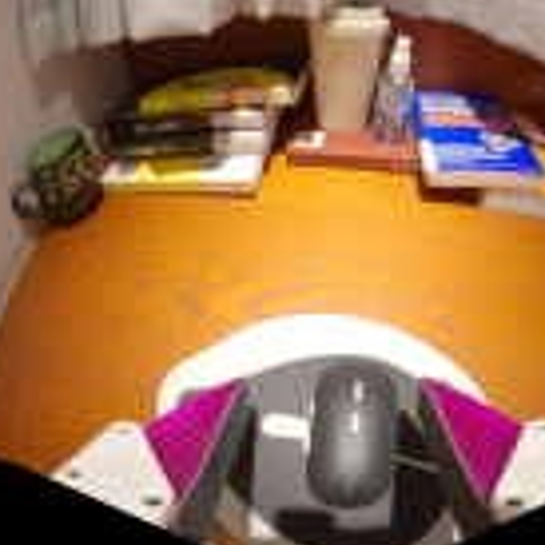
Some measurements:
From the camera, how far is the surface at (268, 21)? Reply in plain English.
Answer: Depth: 403 mm.
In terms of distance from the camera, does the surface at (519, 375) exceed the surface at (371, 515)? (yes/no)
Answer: yes
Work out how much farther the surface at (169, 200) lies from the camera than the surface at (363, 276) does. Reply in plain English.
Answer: Around 90 mm, I think.
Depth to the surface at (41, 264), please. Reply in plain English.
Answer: Roughly 366 mm from the viewpoint.
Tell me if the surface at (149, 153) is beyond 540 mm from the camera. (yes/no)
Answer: no
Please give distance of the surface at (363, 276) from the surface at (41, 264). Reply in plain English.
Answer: Around 382 mm, point to point.
